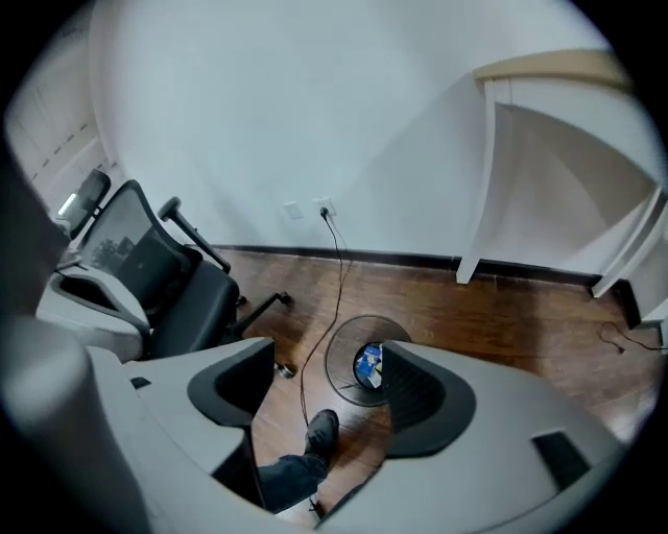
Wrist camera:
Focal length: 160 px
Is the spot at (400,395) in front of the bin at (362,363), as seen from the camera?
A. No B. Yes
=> B
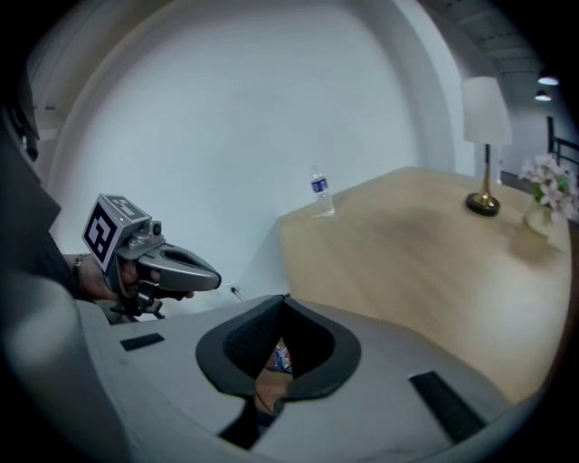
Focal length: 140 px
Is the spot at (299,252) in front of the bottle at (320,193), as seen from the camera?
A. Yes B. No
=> A
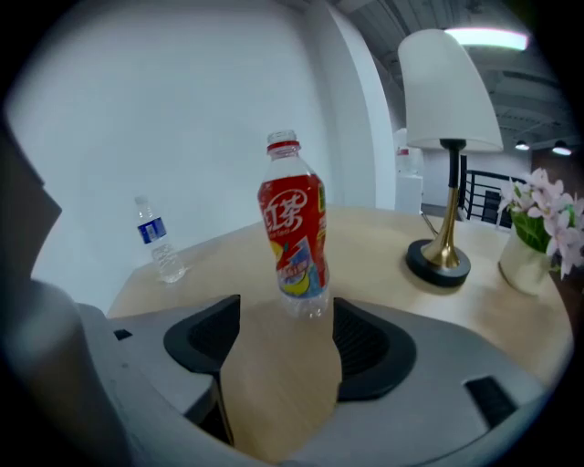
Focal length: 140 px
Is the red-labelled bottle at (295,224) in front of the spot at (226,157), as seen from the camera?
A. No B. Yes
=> B
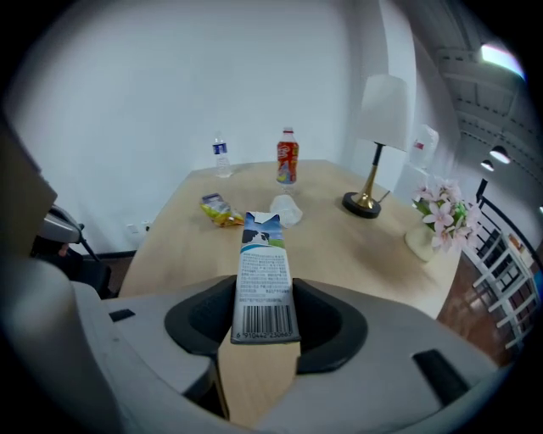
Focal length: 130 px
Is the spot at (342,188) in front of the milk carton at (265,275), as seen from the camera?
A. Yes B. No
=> B
